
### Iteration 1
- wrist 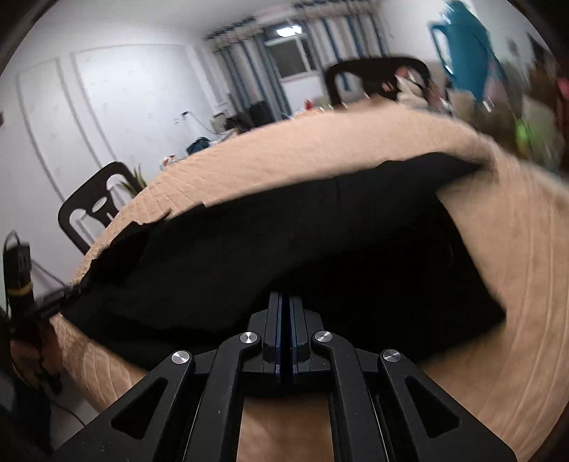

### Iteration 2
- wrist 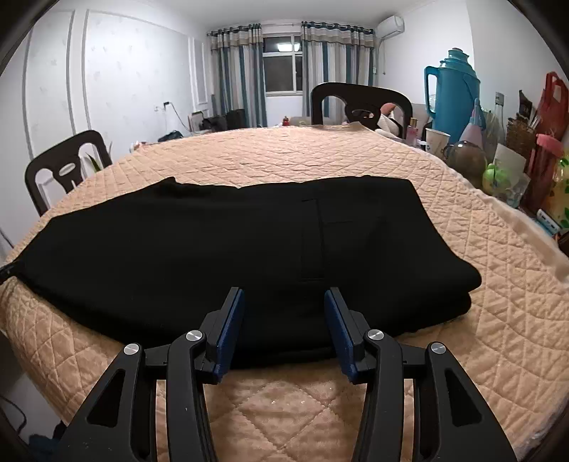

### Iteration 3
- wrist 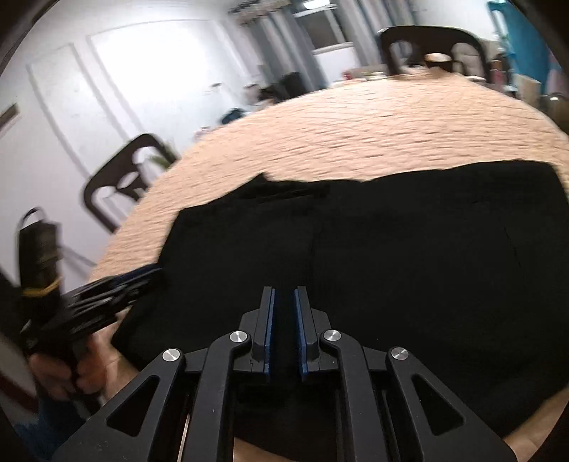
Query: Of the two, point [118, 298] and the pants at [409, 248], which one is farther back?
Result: Point [118, 298]
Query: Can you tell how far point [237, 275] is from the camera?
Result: Around 0.16 m
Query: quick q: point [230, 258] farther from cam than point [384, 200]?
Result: Yes
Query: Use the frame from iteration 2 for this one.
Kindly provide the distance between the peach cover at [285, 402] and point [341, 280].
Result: Around 0.08 m
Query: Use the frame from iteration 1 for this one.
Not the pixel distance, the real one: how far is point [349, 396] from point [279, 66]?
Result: Around 4.56 m
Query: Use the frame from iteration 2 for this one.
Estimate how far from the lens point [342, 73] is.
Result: Around 3.15 m
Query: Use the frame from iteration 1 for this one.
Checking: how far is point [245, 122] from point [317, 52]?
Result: Around 1.94 m
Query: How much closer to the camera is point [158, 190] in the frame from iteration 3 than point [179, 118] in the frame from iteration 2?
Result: 2.04 m
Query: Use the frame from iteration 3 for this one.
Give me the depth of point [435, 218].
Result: Around 0.12 m
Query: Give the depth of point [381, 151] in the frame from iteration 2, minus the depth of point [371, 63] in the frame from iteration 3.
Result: -2.28 m
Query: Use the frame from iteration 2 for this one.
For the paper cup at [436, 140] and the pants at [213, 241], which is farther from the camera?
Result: The paper cup
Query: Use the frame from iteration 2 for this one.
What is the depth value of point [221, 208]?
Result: Around 0.21 m
